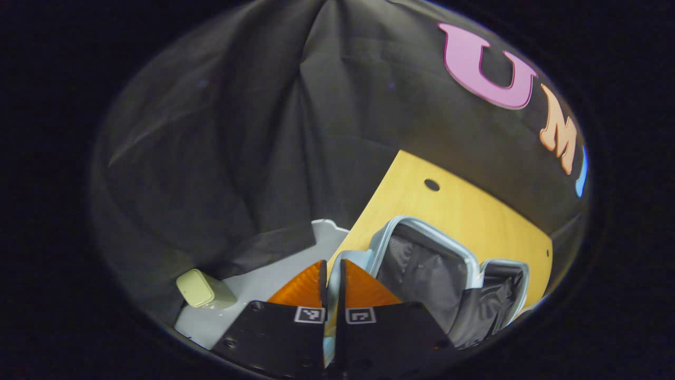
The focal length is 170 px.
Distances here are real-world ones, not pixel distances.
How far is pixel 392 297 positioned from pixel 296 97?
1.779 ft

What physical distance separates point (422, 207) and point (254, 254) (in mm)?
704

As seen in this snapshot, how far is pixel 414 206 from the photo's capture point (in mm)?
369

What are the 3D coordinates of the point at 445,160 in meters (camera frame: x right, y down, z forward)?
(0.361, -0.125, 0.464)

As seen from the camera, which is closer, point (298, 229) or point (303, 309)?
point (303, 309)

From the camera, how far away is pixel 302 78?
38.4 centimetres

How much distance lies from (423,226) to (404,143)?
373 mm

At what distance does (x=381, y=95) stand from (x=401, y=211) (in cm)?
37.6

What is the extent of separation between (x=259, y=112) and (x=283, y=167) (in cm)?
22.9

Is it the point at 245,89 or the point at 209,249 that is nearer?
the point at 245,89

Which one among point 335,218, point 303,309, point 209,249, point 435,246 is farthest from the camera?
point 335,218

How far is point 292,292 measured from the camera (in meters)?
0.088

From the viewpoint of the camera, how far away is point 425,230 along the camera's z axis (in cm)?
23.6

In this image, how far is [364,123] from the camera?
503 millimetres

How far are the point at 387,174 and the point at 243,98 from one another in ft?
1.448

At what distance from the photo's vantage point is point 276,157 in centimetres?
50.0

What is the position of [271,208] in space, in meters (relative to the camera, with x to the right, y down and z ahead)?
(-0.246, 0.066, 0.606)

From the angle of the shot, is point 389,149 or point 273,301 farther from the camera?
point 389,149

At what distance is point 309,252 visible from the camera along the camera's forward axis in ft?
2.755

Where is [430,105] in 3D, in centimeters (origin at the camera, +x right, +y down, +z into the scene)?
(26.5, -28.1, 36.2)

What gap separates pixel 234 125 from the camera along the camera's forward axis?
338 mm

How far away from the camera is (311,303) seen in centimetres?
7.7

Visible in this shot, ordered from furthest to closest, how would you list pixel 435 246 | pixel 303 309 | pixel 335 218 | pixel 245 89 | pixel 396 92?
pixel 335 218 > pixel 396 92 > pixel 245 89 > pixel 435 246 > pixel 303 309
